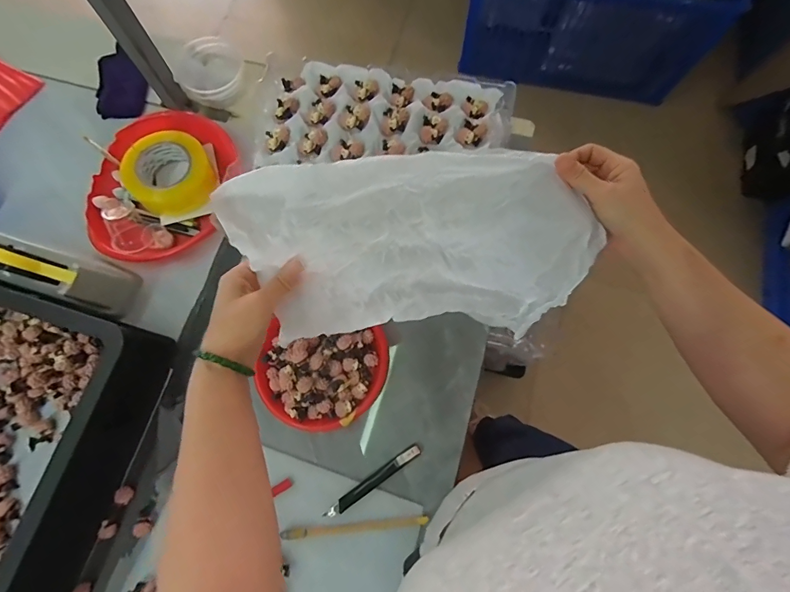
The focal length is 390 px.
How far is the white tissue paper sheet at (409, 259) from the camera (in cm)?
36.3
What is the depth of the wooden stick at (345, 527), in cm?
47.9
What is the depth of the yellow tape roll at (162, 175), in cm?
59.9
